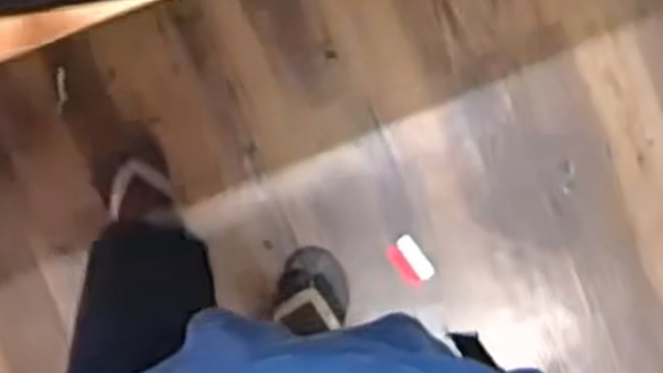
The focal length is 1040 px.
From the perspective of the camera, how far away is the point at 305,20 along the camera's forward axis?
1622 millimetres

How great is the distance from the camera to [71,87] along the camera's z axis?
1.575 meters

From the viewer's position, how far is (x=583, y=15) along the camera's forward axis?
1.653 meters

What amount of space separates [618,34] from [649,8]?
66 millimetres

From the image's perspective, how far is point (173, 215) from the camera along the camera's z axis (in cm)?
155.5

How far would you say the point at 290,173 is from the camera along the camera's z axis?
1621 mm

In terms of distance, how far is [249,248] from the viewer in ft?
5.320

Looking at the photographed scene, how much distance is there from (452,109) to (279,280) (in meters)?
0.385

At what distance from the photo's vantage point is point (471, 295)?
1627 millimetres

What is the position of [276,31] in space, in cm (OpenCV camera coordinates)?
(-8.3, -23.6, 161.9)

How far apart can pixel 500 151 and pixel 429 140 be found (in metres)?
0.116

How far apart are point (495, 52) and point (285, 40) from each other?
0.331m

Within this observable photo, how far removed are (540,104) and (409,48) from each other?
0.229 m

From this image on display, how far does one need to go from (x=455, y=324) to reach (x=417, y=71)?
40.3 cm

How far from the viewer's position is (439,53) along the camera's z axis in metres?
1.647

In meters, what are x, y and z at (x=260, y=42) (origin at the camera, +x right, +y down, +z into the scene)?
(-0.107, -0.219, 1.615)

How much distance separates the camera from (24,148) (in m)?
1.574

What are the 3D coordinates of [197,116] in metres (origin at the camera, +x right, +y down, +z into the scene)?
(-0.201, -0.106, 1.605)
